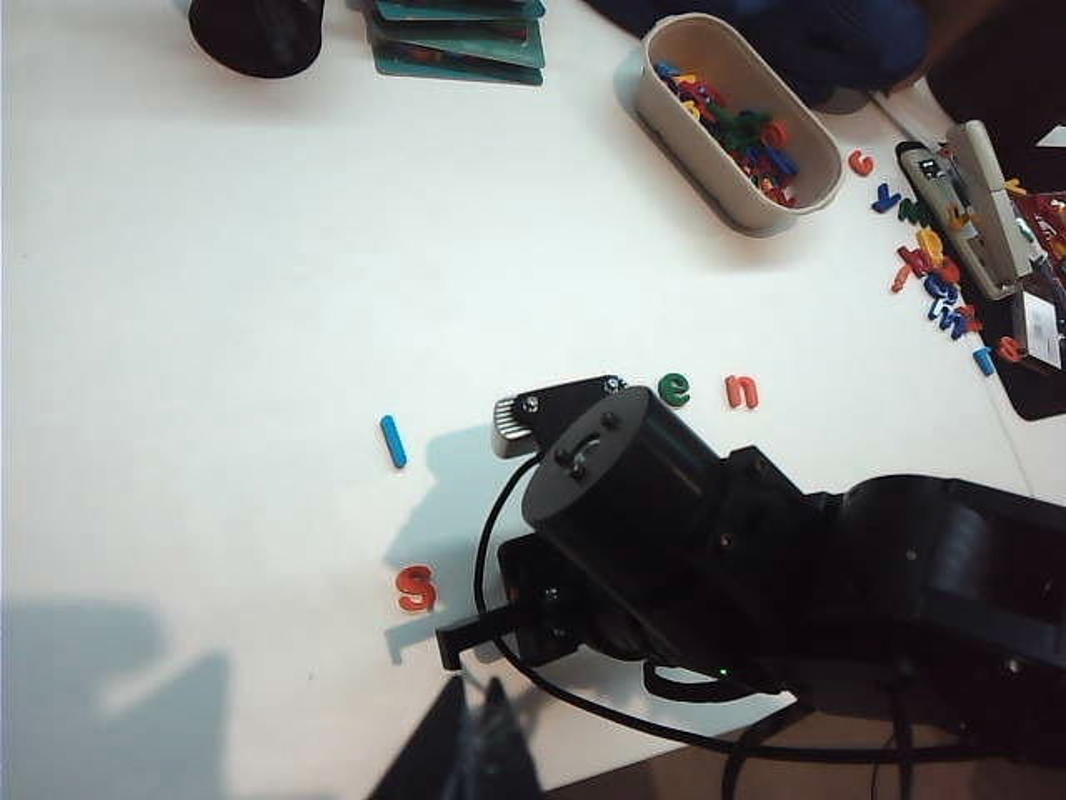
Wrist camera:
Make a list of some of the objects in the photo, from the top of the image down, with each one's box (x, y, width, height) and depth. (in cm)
- teal card stack: [368, 0, 177, 85], 56.5 cm
- black cup: [188, 0, 137, 78], 48.9 cm
- dark blue cap: [588, 0, 340, 103], 63.1 cm
- beige plastic container: [636, 13, 207, 217], 62.6 cm

